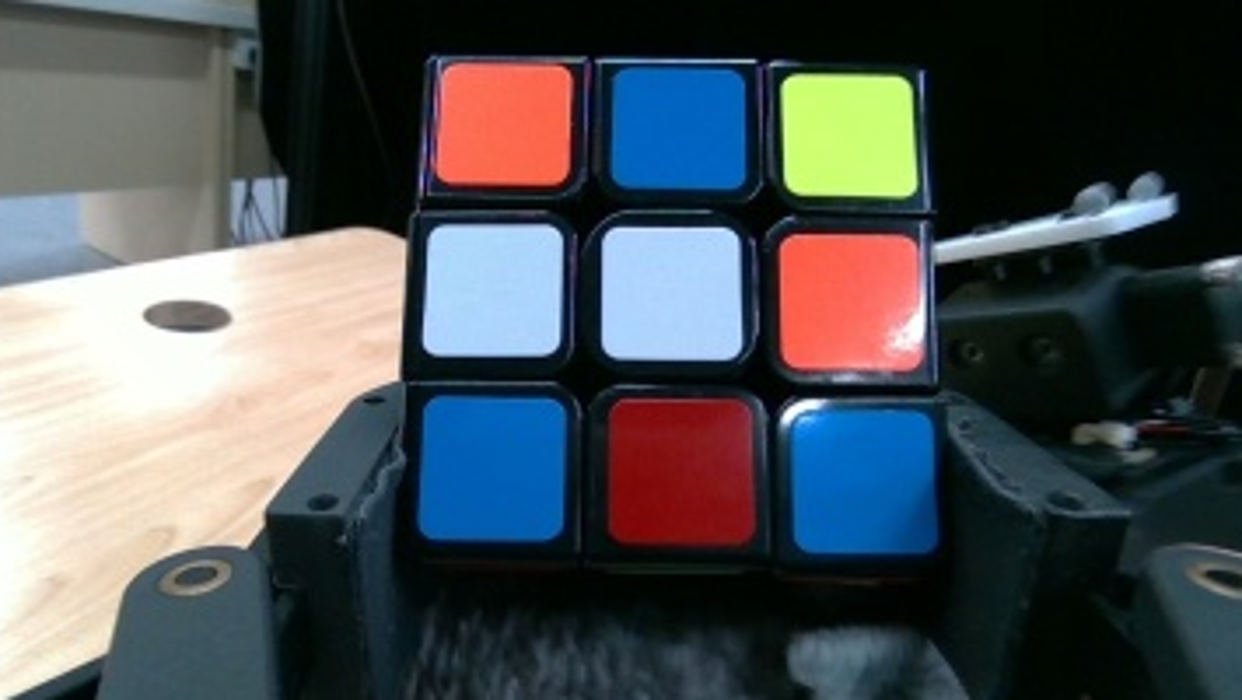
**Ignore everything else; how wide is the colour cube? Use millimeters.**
61

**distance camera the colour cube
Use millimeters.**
86

